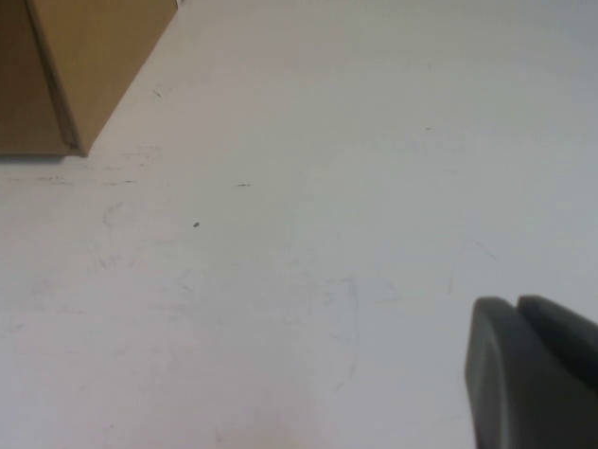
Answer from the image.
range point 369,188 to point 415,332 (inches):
4.8
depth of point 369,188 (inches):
14.7
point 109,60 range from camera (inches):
18.0
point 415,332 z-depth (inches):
11.0
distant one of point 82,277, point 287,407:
point 82,277
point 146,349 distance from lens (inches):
11.0
